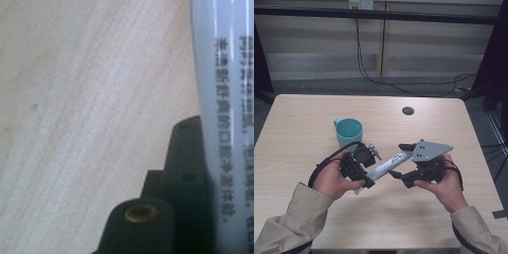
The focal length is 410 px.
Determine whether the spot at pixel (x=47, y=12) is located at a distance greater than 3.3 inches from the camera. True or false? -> True.
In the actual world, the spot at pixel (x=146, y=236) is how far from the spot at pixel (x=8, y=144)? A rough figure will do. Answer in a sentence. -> That's roughly 6 inches.
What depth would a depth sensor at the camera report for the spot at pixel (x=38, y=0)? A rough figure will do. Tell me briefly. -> Depth: 8 inches.
